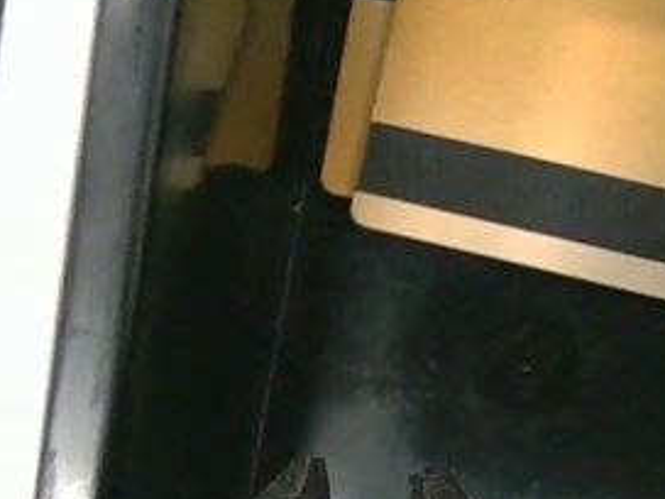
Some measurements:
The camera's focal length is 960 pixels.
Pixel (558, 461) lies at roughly 18.3 cm from the camera.
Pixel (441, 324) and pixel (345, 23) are 5.8 cm apart.
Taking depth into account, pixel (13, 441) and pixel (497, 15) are 10.7 cm apart.
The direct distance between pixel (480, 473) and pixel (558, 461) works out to 1.6 cm.
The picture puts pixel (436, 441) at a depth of 18.7 cm.
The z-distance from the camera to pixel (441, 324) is 18.5 cm.
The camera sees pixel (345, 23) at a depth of 17.8 cm.
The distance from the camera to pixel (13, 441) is 12.0 cm.
